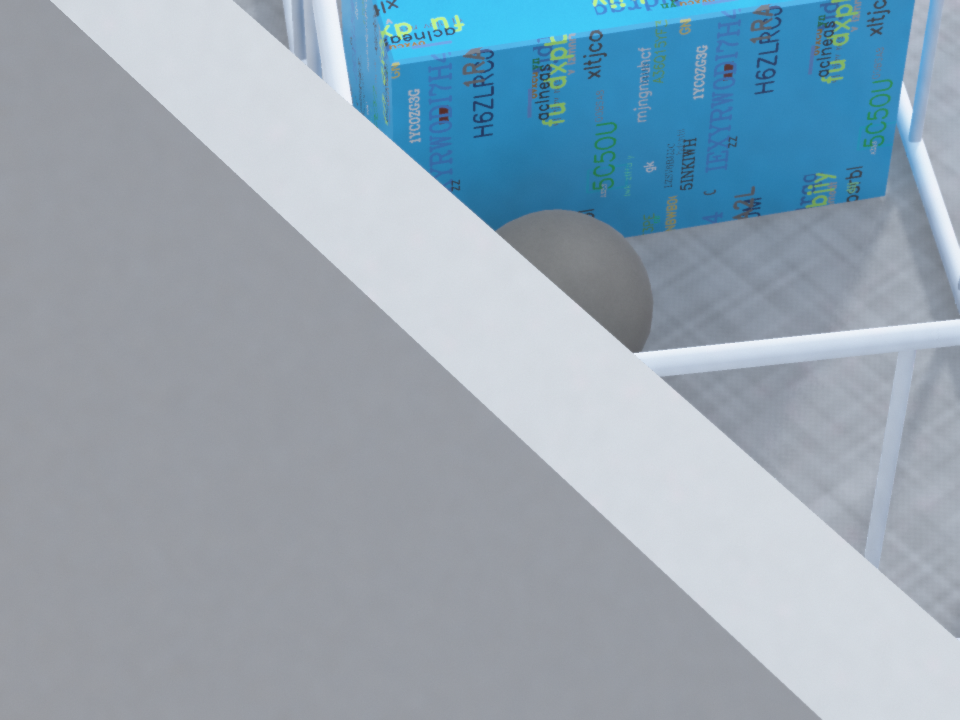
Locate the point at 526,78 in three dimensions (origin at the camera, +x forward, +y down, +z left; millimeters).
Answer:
(642, -62, -10)

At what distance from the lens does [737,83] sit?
2.159 feet

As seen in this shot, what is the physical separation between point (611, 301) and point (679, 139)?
0.187 ft

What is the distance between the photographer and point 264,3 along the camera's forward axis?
2.438ft

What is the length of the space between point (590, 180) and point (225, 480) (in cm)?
23.5

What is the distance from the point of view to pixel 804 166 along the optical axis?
0.684m

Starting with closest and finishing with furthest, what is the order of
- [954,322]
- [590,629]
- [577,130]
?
[590,629] → [954,322] → [577,130]

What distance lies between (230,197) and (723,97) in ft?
0.921

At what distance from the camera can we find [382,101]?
0.655 m

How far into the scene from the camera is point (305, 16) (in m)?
0.646

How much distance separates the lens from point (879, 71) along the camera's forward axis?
2.183 ft

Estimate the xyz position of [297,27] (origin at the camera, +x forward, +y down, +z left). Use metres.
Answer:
(0.713, -0.081, 0.045)

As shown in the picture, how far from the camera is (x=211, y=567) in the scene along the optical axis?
1.574 ft

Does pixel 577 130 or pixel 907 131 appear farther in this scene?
pixel 907 131

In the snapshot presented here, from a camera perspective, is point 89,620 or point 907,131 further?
point 907,131

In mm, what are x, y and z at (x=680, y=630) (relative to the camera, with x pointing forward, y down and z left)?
(352, 33, -24)

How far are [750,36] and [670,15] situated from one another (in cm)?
2.0

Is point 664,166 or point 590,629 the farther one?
point 664,166

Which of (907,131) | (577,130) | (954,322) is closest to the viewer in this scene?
(954,322)

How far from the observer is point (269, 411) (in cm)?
42.4

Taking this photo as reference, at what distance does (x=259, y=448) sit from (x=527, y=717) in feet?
0.203

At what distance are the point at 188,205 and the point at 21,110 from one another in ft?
0.158

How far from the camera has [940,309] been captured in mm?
675
